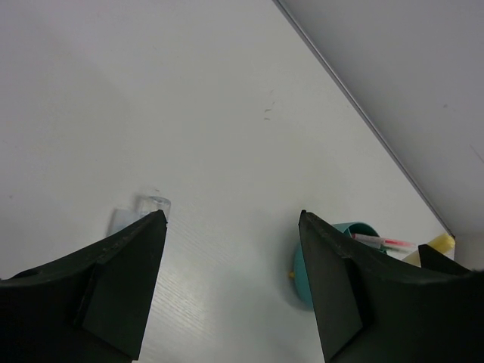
Question: From the tips of the fingers, how far is it to the round teal container @ (x=349, y=227)? A rough figure will do.
Answer: about 36 centimeters

